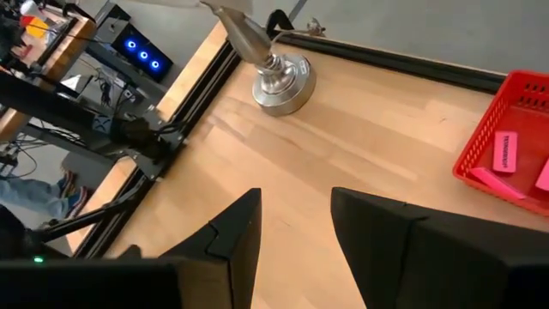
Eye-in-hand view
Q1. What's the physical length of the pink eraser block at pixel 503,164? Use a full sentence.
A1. The overall length of the pink eraser block at pixel 503,164 works out to 5 centimeters.

